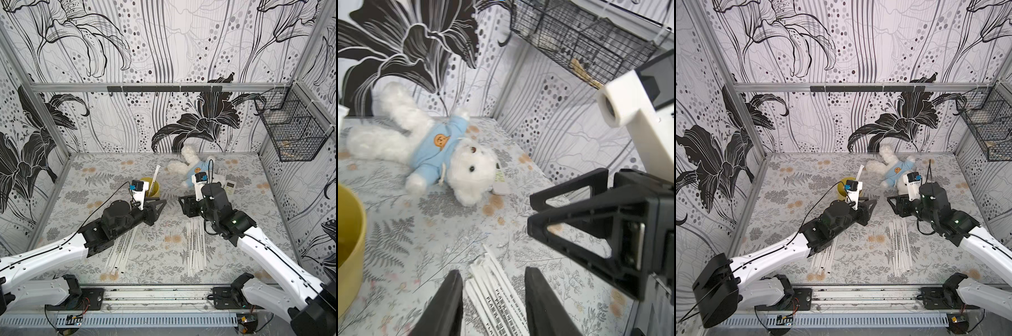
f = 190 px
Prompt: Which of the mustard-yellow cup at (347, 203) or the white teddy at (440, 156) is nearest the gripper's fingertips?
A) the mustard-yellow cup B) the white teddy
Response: A

